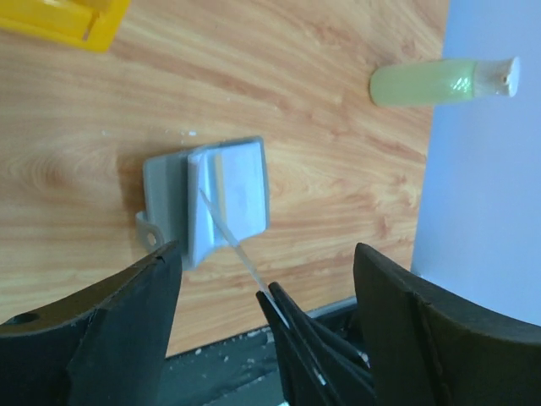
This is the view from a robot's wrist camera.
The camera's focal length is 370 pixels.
- ok so the spot at pixel (459,79) and the spot at pixel (68,289), which one is further away from the camera in this shot
a: the spot at pixel (68,289)
b: the spot at pixel (459,79)
- b
- How far into the scene is the spot at pixel (202,90), counting from the camera?
a: 6.9in
b: 13.1in
- b
- closest to cam between the spot at pixel (364,314) and the spot at pixel (266,167)?
a: the spot at pixel (364,314)
b: the spot at pixel (266,167)
- a
- Tell me the distance from the camera to the spot at pixel (251,307).
a: 8.5in
b: 62.9in
c: 16.6in
d: 32.3in
- c
- Is the spot at pixel (270,377) less than 30in away from where the picture was taken?
a: Yes
b: No
- a
- Quick check: how far is the spot at pixel (68,289) from the spot at pixel (251,307)?
a: 14.6in
b: 26.3in
c: 8.1in
- c
